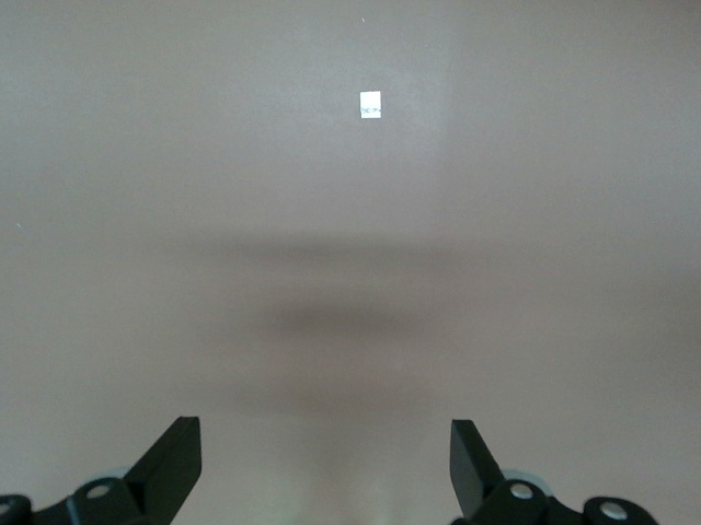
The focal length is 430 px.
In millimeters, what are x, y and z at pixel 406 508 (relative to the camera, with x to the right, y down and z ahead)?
(83, 378, 660)

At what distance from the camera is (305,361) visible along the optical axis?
0.597 meters

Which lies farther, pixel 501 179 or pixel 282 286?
pixel 282 286

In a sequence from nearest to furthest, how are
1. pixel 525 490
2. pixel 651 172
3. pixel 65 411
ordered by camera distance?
1. pixel 525 490
2. pixel 651 172
3. pixel 65 411

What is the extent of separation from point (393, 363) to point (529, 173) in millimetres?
310

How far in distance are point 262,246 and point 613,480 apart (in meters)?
0.637

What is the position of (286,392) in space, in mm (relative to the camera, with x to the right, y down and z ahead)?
(-97, 180, 609)

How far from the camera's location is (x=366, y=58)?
1.637 ft

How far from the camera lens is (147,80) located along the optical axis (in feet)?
1.657

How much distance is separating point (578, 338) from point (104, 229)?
2.157ft

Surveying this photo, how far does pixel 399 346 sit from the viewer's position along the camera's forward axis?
0.592 m

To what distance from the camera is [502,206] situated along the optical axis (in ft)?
1.780

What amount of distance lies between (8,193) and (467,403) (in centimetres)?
67.7

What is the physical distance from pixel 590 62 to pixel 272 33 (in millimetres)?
378

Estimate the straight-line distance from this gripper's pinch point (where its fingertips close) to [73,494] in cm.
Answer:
8.5

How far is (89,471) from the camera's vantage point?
64.4 centimetres

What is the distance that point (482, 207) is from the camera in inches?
21.38

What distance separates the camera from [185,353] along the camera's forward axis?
59.4 centimetres

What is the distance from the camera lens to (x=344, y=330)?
1.921 feet

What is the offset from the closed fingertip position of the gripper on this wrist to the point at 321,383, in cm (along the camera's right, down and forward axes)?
(-3.6, 10.4, 44.2)

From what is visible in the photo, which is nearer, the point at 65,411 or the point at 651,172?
the point at 651,172

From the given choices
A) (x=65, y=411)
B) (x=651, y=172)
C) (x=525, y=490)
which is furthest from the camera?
(x=65, y=411)

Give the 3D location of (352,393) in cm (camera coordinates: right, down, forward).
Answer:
(-0.3, 18.1, 61.0)

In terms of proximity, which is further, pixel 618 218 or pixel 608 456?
pixel 608 456

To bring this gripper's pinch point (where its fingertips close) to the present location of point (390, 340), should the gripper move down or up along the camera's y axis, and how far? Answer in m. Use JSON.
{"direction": "down", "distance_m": 0.040}

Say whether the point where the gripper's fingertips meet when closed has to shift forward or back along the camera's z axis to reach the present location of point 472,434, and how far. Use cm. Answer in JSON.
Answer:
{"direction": "back", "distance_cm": 3.0}

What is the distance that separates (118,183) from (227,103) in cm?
17.3
